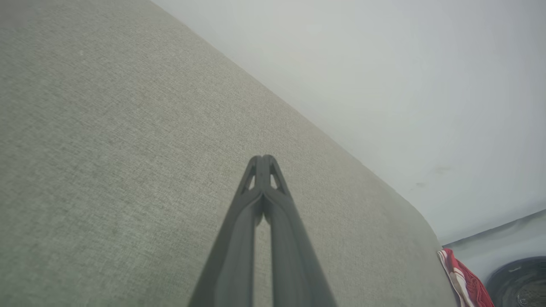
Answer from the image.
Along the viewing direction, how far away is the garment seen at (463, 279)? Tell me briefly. Depth: 17.5 in.
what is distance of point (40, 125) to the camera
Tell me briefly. Roughly 5.7 in.
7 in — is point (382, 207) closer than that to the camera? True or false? False.
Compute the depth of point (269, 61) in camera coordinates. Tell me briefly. Close to 24.0 in.
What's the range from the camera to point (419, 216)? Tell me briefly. The camera is 23.9 in from point (419, 216).
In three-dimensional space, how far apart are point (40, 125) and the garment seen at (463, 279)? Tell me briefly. Roughly 29.3 in.
